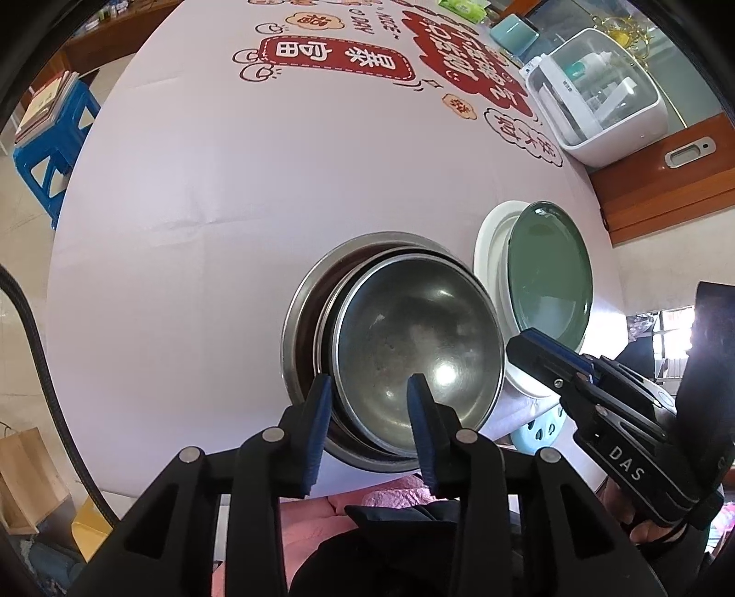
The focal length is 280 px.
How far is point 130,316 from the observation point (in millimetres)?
154

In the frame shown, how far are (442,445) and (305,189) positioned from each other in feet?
0.689

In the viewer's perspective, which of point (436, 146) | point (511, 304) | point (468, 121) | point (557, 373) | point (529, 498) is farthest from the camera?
point (468, 121)

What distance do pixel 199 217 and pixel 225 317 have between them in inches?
3.21

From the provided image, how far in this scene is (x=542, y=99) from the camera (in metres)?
0.395

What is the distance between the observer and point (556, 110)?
1.233 feet

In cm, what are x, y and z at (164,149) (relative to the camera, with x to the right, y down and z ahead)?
(-18.0, -14.5, 17.2)

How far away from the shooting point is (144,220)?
0.537 ft

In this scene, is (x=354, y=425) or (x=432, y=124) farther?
(x=432, y=124)

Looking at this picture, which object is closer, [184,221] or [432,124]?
[184,221]

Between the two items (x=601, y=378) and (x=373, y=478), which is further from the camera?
(x=373, y=478)

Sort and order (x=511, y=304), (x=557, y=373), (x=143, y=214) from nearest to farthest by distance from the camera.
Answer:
(x=557, y=373) → (x=143, y=214) → (x=511, y=304)

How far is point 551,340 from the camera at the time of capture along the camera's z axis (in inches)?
5.78

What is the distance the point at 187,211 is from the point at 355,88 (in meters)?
0.228

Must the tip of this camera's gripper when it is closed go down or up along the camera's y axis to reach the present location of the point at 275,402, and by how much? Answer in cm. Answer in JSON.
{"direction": "down", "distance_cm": 2.9}

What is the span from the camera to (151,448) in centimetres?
14.5

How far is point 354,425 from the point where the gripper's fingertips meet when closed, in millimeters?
23

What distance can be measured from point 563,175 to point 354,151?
42.2cm

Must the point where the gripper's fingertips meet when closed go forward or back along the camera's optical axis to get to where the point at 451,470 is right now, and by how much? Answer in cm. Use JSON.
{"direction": "back", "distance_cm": 6.3}

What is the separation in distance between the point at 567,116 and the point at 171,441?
759mm

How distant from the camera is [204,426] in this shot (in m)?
0.164

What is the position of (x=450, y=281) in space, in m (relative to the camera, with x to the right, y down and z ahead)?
(0.051, -0.019, 0.166)

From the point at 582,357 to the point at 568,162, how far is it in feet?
1.717

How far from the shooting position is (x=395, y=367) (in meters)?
0.162

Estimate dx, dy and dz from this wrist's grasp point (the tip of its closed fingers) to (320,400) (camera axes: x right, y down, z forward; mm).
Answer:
(-16, -2, -31)

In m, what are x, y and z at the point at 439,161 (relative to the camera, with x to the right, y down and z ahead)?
(0.080, -0.164, 0.270)

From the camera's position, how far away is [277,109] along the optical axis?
213mm
